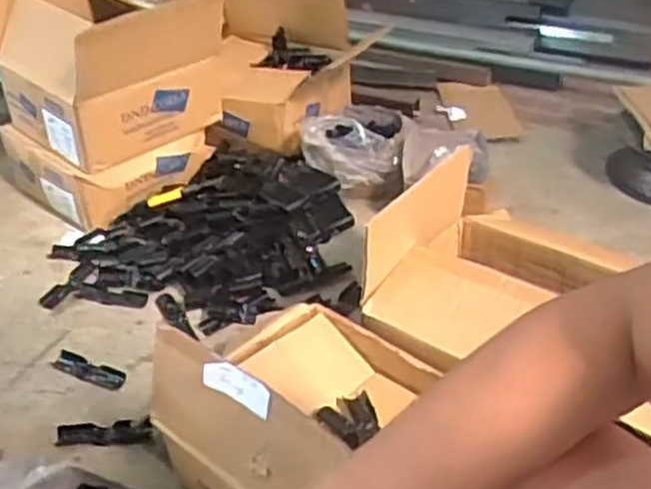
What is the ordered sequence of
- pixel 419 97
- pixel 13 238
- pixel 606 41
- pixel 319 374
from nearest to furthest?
pixel 319 374, pixel 13 238, pixel 419 97, pixel 606 41

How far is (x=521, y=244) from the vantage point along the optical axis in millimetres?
1196

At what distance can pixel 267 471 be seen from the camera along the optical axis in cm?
80.4

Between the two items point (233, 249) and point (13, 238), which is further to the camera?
point (13, 238)

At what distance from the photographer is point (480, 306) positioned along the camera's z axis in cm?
101.6

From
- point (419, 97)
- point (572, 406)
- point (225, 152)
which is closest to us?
point (572, 406)

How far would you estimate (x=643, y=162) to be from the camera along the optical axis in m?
1.50

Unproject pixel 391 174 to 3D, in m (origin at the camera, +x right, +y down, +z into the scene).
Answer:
(0.126, -0.133, 1.504)

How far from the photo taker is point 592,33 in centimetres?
217.3

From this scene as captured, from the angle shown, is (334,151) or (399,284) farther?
(334,151)

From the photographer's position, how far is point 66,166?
141.4cm

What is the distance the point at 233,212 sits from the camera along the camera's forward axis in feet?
4.58

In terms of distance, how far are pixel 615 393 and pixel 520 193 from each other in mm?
1102

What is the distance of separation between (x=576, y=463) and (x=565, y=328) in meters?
0.08

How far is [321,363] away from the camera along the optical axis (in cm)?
103.1

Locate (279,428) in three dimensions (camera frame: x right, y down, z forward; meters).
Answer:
(-0.047, 0.185, 0.784)

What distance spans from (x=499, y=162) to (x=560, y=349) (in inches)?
48.48

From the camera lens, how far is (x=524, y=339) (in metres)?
0.44

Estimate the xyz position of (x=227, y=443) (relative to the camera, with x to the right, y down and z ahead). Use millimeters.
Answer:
(-107, 216, 844)

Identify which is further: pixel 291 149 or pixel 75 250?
pixel 291 149

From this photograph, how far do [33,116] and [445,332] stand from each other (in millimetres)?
878

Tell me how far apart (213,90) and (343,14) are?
576 mm

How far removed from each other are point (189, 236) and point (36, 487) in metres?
0.54
